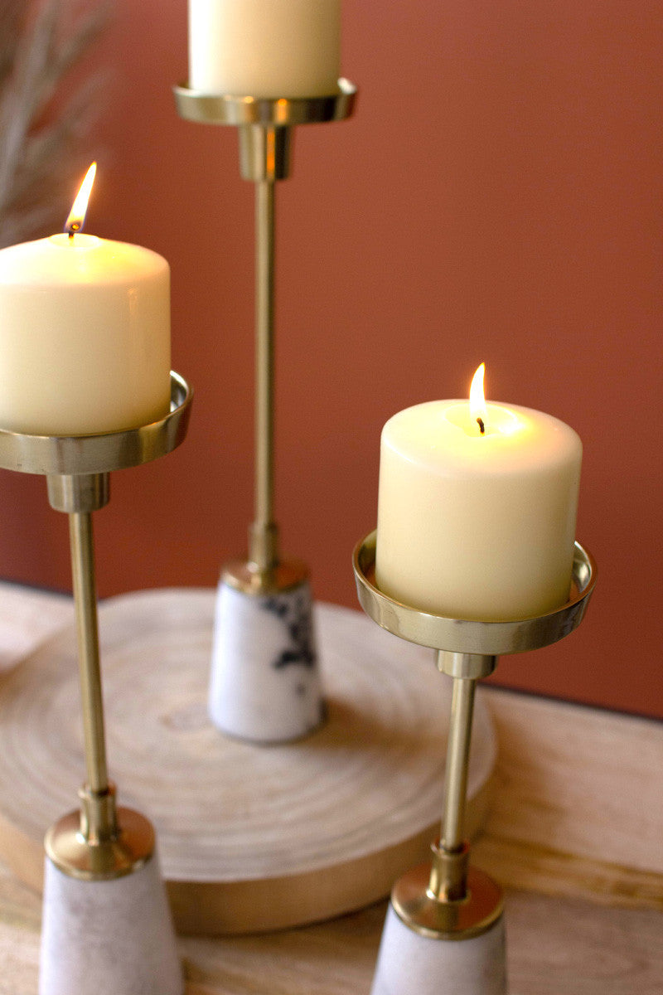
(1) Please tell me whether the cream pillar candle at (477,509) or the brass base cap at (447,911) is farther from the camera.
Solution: brass base cap
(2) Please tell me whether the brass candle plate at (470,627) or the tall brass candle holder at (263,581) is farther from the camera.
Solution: tall brass candle holder
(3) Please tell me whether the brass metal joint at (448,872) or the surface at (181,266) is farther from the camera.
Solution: surface at (181,266)
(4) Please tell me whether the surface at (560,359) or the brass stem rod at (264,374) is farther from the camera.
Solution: surface at (560,359)
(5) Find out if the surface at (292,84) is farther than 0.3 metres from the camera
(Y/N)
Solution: Y.
